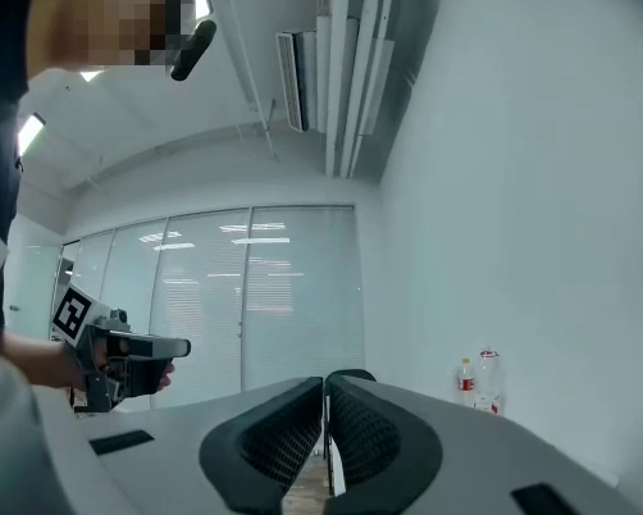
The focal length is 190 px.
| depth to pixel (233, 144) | 2.52 m |
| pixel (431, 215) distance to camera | 1.05 m |
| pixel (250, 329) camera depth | 1.65 m |
